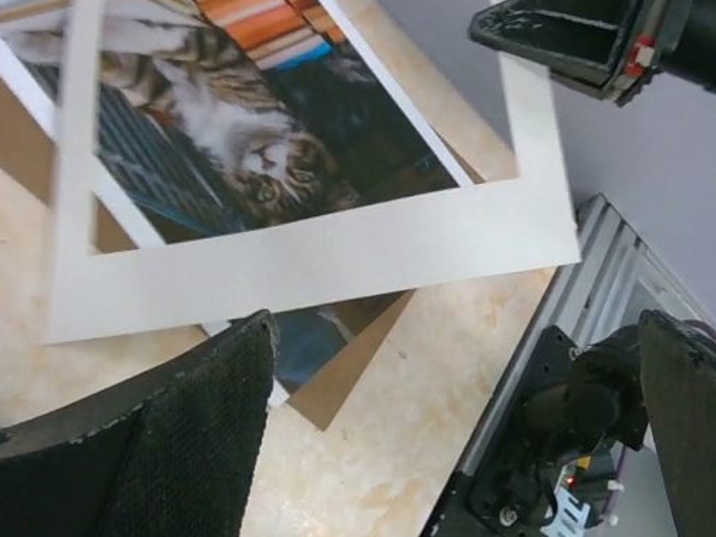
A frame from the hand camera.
So how far away from us is point (646, 188) in this picture? Use a full sentence.

From where the picture was taken, point (646, 188) is about 0.663 m away.

I need the actual distance from point (256, 477) to point (289, 274), not the on-screen one. Use a full sentence.

A straight line from point (256, 477) to point (289, 274) would be 0.143 m long.

Is point (491, 395) at a shallower depth than point (182, 382)?

No

Find the distance between point (500, 267) and the camera. Use a full sentence.

The distance from the camera to point (500, 267) comes out to 0.311 m.

Point (202, 284) — depth? Use a full sentence.

Along the camera's viewing axis, point (202, 284) is 0.364 m out.

Work out how far point (256, 477) is from the camera's viewpoint. Use a full sentence.

Point (256, 477) lies at roughly 0.405 m from the camera.

Let me know the depth of point (289, 274). Use a full sentence.

The distance between the lens and point (289, 274) is 0.346 m.

Determine the distance from point (646, 188) to point (182, 382). Use a full sentence.

Measured in 3D, the distance from point (646, 188) to point (182, 382) is 0.673 m.

